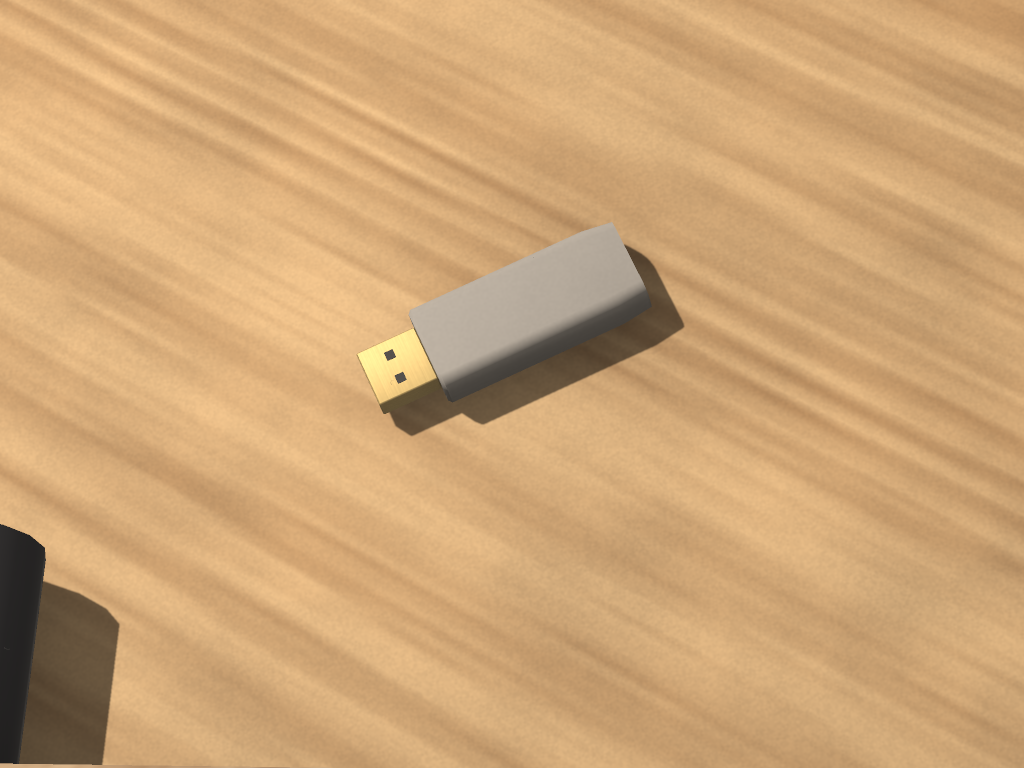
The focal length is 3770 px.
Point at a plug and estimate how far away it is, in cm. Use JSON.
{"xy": [509, 320], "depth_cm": 69.8}
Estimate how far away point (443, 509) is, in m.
0.69
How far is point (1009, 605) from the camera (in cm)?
66.8
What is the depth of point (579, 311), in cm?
69.7
